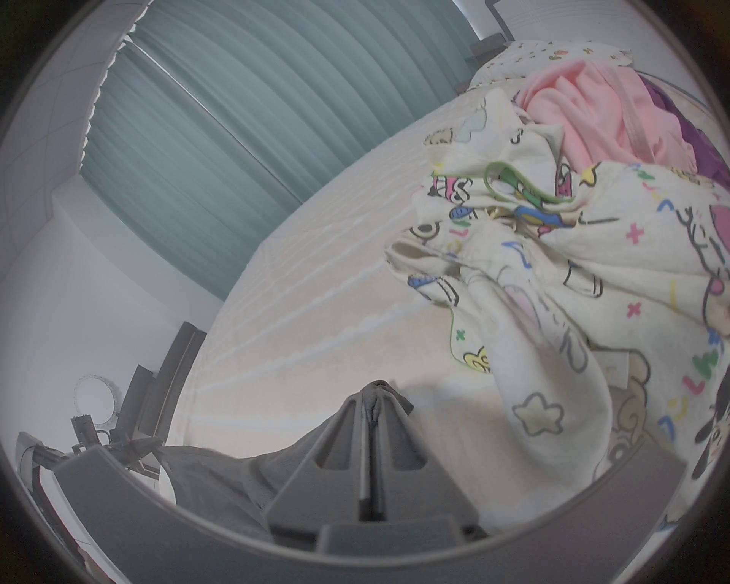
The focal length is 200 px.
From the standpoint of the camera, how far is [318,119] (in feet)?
3.29

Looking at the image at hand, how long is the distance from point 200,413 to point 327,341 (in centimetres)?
42.5

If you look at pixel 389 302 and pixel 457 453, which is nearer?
pixel 457 453

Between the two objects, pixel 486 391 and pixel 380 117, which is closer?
pixel 486 391

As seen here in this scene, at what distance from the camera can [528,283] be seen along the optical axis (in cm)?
6.8

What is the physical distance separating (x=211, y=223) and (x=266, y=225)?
1.925ft

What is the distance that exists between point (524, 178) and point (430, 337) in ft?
0.40

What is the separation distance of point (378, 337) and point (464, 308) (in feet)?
0.30

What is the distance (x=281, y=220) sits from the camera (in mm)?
1522

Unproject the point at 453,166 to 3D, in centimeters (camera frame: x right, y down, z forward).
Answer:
(6.8, -9.6, 12.6)

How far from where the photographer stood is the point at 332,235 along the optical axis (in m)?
0.38

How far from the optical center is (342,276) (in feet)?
0.86

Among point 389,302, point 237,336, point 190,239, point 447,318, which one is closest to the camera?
point 447,318

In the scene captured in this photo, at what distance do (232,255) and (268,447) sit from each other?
82.87 inches

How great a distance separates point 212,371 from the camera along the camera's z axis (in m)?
0.41

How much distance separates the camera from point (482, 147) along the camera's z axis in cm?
10.4

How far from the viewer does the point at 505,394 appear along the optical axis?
0.217 feet

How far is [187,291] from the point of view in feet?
5.99

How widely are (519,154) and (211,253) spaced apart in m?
2.38

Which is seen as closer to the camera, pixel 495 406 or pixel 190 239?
pixel 495 406

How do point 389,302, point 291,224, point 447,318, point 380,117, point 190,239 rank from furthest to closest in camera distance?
point 190,239, point 380,117, point 291,224, point 389,302, point 447,318

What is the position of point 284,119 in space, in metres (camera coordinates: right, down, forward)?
(-0.531, -1.137, 0.983)

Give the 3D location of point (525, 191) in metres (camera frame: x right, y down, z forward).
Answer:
(0.096, -0.060, 0.089)
